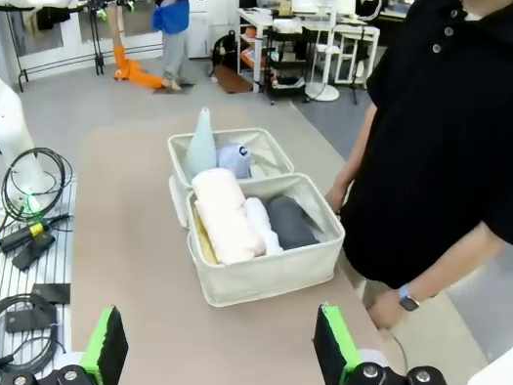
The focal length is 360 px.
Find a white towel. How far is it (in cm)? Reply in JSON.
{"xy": [220, 204], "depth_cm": 66.6}
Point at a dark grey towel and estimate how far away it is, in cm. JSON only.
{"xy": [287, 217], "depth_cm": 77.4}
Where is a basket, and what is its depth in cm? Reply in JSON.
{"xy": [266, 276], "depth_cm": 65.1}
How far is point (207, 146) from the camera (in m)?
0.863
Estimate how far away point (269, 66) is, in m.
3.163
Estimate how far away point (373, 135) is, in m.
0.726
